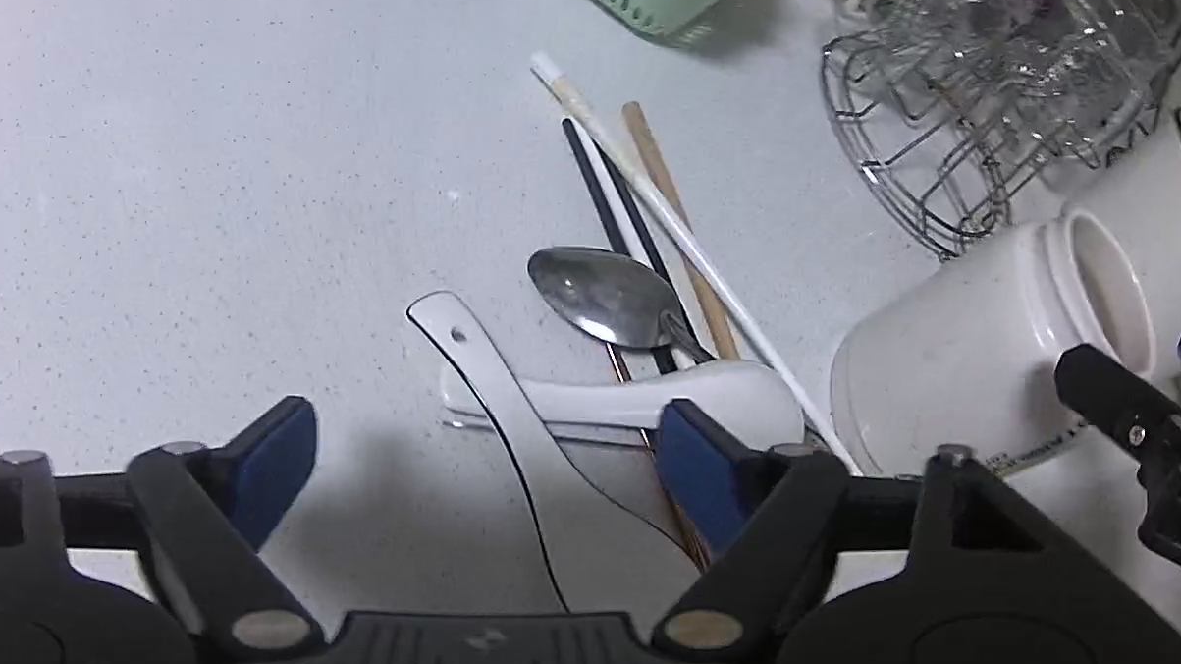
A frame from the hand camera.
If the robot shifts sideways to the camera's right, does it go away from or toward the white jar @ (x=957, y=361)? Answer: toward
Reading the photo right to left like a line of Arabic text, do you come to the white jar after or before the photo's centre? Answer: before
